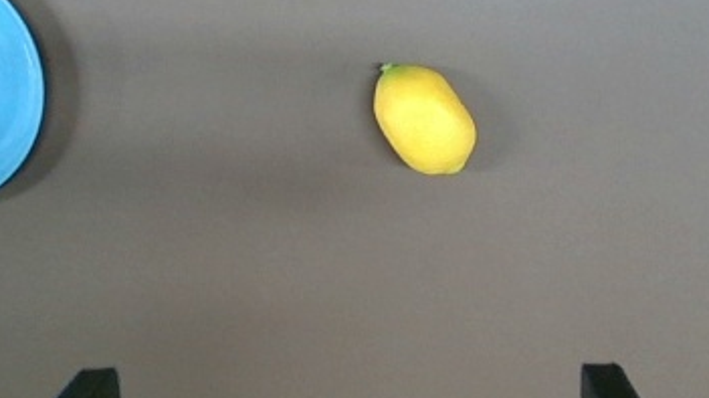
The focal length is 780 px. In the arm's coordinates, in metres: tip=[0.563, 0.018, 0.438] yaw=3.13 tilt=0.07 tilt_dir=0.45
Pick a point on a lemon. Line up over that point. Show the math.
Lemon: pixel (425, 120)
Spot straight below the gripper: (420, 95)
Gap right in the image ≈ 0.002 m
Gap up in the image ≈ -0.017 m
Image right, in the arm's axes = (cos(yaw), sin(yaw)) = (cos(3.13), sin(3.13)) = (-1.000, 0.012)
Image up, in the arm's axes = (-sin(yaw), cos(yaw)) = (-0.012, -1.000)
Move = gap right · image right + gap up · image up = 0.002 · (-1.000, 0.012) + (-0.017) · (-0.012, -1.000) = (-0.002, 0.017) m
New position = tip + move = (0.563, 0.018) + (-0.002, 0.017) = (0.561, 0.035) m
Length of the move = √((-0.002)² + 0.017²) = 0.017 m
Lined up before the move (within 0.02 m)? 0.017 < 0.02, so yes
